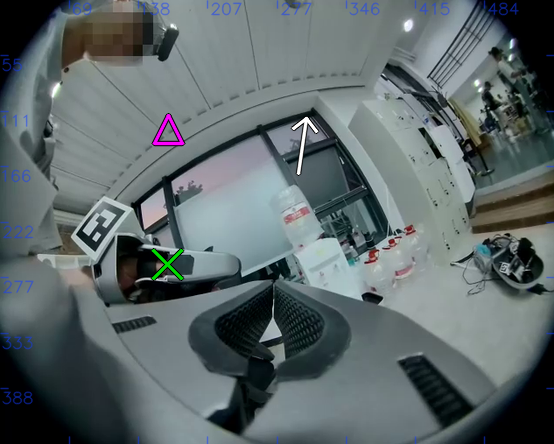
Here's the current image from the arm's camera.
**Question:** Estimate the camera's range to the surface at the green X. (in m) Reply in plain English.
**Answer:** Roughly 0.10 m.

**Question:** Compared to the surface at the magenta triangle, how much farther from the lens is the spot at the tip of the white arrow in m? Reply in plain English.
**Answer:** It's 0.53 m deeper.

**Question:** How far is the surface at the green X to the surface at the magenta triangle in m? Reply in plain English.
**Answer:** Around 2.20 m, point to point.

